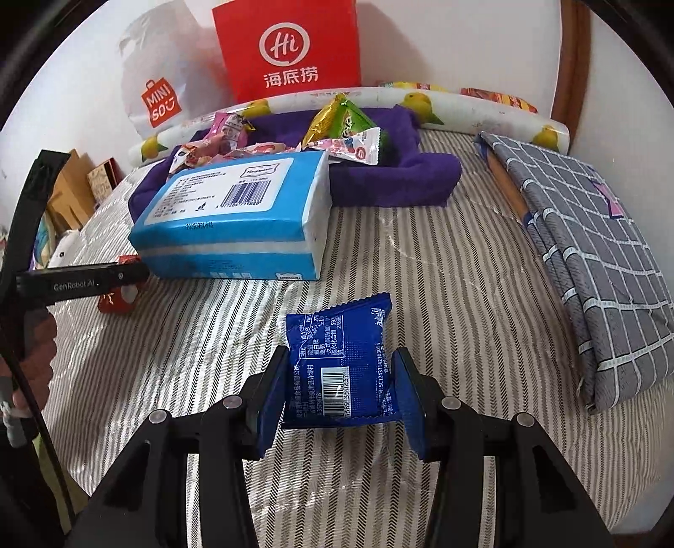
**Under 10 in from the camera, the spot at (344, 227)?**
yes

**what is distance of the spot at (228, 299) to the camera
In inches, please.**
7.0 in

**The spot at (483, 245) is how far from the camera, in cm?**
19.0 cm

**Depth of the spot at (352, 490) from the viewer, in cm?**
10.2 cm

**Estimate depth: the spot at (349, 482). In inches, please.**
4.1 in

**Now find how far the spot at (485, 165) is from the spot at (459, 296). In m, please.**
0.225 m

